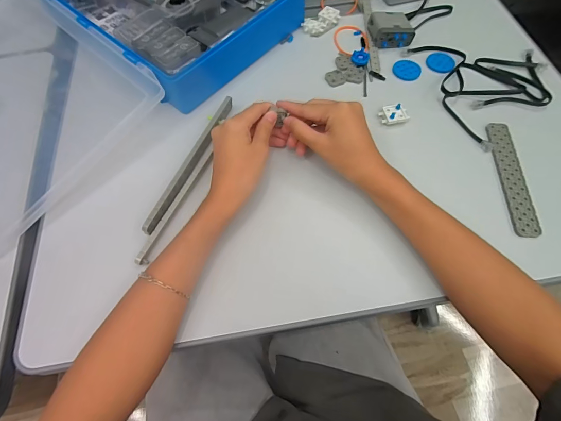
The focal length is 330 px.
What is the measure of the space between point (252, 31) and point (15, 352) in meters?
0.44

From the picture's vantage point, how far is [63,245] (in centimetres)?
35.9

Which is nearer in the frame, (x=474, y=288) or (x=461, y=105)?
(x=474, y=288)

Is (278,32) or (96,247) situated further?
(278,32)

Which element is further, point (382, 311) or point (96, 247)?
point (96, 247)

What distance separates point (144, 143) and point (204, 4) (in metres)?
0.24

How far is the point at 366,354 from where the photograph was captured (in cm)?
44.5

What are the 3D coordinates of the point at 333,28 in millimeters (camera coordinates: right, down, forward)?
(84, -289, 502)

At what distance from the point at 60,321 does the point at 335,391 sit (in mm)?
321

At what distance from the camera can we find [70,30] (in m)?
0.44

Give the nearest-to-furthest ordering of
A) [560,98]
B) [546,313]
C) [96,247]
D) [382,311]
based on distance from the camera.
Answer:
[546,313]
[382,311]
[96,247]
[560,98]

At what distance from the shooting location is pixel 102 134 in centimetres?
38.9

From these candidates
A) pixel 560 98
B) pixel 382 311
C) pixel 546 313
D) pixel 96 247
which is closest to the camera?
pixel 546 313

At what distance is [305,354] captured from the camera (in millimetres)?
452

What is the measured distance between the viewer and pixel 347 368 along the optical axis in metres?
0.43

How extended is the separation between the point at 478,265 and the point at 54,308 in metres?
0.42

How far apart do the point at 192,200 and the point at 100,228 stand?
0.11 metres

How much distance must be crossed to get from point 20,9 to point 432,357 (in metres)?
1.15

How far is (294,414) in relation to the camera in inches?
16.48

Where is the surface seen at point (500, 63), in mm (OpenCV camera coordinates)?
(316, -214, 464)

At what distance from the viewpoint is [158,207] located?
35.1 centimetres

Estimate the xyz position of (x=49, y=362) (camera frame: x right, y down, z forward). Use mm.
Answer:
(-224, 145, 325)

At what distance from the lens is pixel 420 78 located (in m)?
0.45
